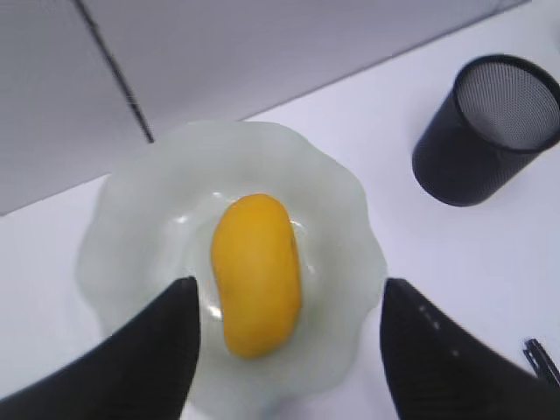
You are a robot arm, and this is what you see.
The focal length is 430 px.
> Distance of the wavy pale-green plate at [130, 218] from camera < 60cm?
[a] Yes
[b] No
[a]
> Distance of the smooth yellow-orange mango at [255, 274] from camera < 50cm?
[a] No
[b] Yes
[b]
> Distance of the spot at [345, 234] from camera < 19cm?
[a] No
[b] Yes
[a]
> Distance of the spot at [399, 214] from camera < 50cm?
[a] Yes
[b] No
[a]
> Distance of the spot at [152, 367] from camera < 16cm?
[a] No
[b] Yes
[b]
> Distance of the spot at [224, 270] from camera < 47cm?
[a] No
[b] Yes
[b]
